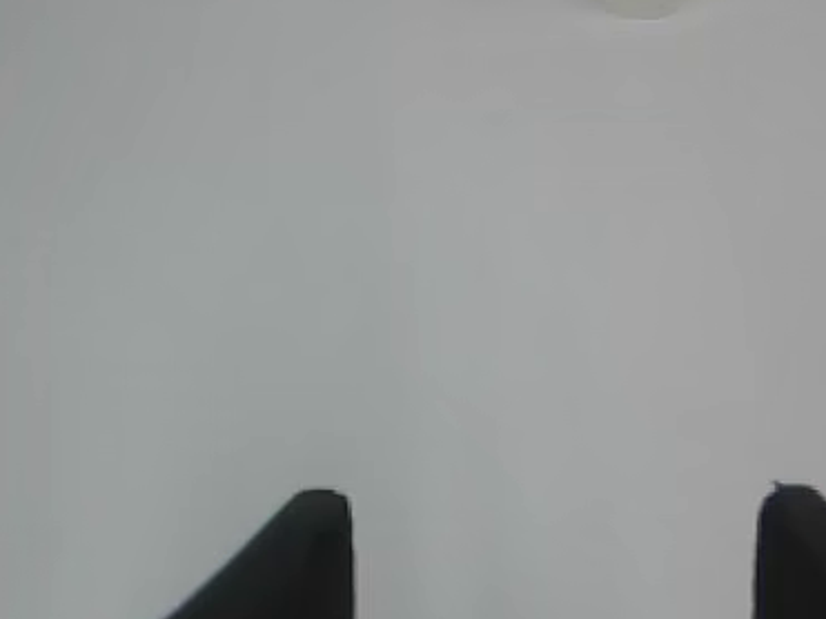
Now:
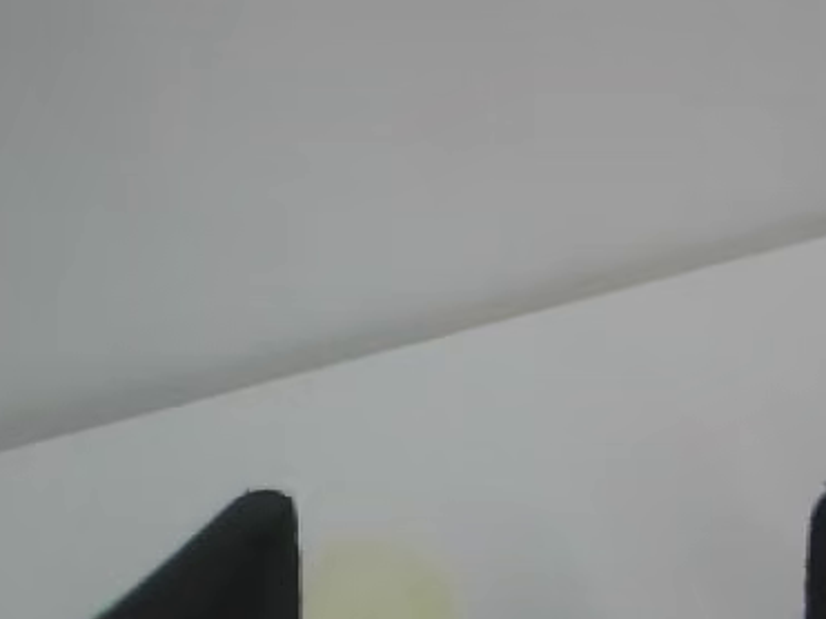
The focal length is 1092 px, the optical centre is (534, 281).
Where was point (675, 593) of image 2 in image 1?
out of view
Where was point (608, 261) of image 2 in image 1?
out of view
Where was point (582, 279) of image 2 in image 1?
out of view
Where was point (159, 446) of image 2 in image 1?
out of view
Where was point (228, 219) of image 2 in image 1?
out of view
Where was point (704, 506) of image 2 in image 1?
out of view
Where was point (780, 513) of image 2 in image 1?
out of view
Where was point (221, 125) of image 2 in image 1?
out of view
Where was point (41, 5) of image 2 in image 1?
out of view
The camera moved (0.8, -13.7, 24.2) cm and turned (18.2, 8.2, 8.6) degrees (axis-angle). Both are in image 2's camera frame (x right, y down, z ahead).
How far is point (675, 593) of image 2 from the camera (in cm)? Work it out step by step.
Same point in image 1: out of view, so can't triangulate
Depth by eye ~ 39.0 cm
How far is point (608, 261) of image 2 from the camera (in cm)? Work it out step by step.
Same point in image 1: out of view, so can't triangulate
Depth by eye ~ 54.0 cm
